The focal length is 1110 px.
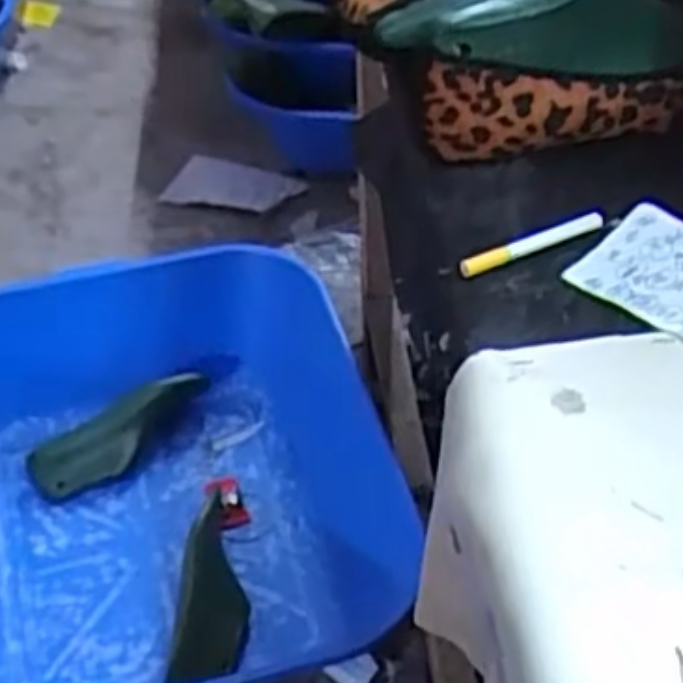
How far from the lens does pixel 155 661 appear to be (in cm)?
118.3

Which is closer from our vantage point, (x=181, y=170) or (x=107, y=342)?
(x=107, y=342)

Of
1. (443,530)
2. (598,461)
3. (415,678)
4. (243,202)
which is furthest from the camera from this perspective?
(243,202)

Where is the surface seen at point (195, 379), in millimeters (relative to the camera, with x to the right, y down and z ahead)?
(-182, 49, 1411)

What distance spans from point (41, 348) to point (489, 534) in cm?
105.6

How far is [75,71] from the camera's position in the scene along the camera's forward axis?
1.995m

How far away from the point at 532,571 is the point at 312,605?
2.736 ft

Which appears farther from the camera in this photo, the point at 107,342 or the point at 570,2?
the point at 107,342

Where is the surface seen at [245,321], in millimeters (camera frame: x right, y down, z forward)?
(-116, -23, 1379)

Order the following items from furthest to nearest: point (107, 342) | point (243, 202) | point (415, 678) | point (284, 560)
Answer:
1. point (243, 202)
2. point (107, 342)
3. point (284, 560)
4. point (415, 678)

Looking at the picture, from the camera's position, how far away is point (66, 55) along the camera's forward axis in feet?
6.820

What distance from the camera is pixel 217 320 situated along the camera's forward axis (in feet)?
4.535

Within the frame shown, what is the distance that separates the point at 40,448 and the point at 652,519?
3.451ft

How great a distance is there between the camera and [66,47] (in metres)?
2.123

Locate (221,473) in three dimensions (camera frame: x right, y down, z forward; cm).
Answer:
(-14.6, 16.2, 137.3)

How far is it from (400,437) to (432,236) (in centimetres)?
66.8

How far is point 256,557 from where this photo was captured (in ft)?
4.179

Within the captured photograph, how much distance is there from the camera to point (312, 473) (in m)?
1.311

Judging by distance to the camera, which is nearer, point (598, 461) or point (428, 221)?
point (598, 461)

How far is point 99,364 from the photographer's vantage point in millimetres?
1408

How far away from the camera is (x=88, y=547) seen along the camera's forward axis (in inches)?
50.49

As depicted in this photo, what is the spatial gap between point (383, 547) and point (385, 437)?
132mm

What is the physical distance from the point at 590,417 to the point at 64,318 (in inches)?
40.63
